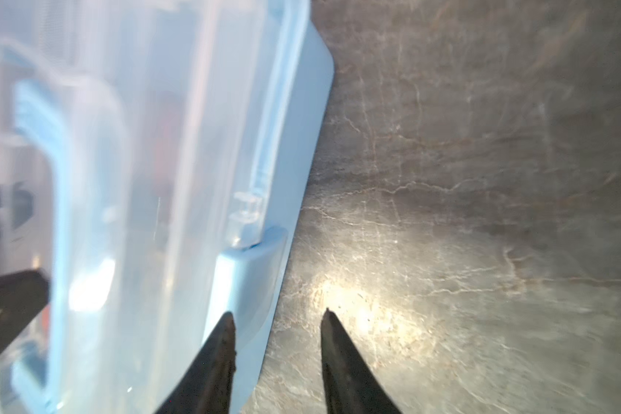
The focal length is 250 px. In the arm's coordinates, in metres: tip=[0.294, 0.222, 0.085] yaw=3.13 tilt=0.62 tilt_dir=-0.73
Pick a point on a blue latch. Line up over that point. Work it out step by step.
Blue latch: at (249, 274)
Going straight down, the gripper lands at: (332, 263)
Offset right in the image ≈ -0.013 m
Offset up in the image ≈ 0.017 m (as if seen from straight overhead; perspective puts the point's pixel below the landing spot)
Image right, in the arm's axes = (cos(yaw), sin(yaw)) = (cos(3.13), sin(3.13)) = (-1.000, 0.012)
Image up, in the arm's axes = (-sin(yaw), cos(yaw)) = (-0.012, -1.000)
Move = offset right × image right + offset up × image up = -0.013 × (-1.000, 0.012) + 0.017 × (-0.012, -1.000) = (0.013, -0.017) m
Target = tip + move = (0.294, 0.222) + (0.013, -0.017) = (0.307, 0.205) m
Distance to move = √(0.013² + (-0.017)²) = 0.021 m
Lined up to begin with (within 0.02 m)? 0.021 ≥ 0.02, so no
